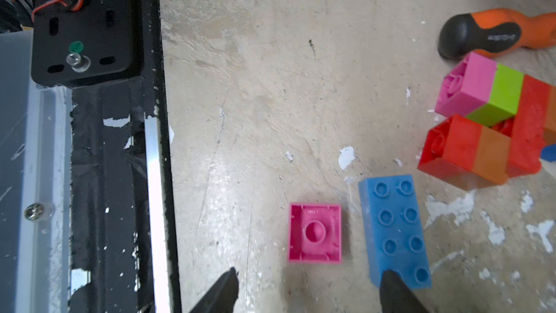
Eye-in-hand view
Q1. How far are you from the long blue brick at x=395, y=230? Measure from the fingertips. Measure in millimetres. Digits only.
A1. 70

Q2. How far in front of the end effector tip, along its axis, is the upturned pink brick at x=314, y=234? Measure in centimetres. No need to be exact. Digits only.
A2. 4

